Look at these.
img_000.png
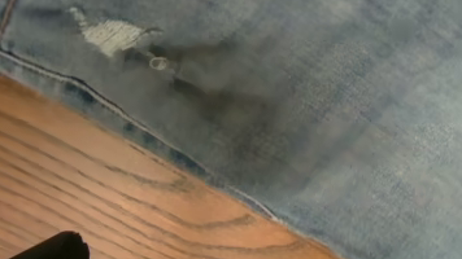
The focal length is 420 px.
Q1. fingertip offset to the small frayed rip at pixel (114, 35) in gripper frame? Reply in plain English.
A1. About 7.6 cm to the left, 2.1 cm up and 10.6 cm forward.

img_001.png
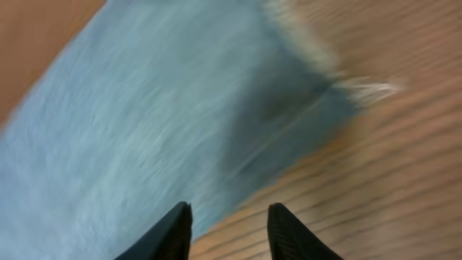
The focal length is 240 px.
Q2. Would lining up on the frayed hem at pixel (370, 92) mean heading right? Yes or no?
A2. yes

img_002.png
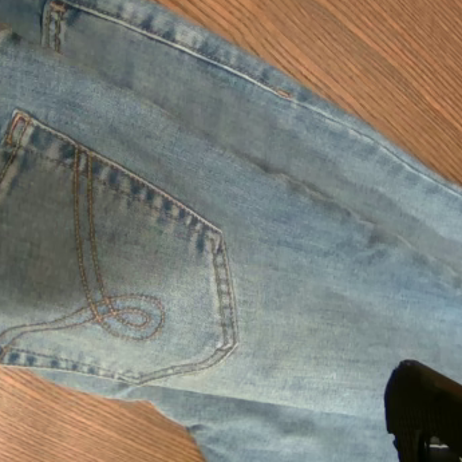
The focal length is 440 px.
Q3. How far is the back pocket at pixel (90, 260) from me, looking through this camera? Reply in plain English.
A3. About 26.5 cm.

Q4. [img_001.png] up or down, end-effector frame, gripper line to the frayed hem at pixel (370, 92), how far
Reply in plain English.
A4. About 3.3 cm up.

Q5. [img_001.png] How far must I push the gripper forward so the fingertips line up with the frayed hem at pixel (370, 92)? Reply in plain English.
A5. Approx. 6.5 cm.

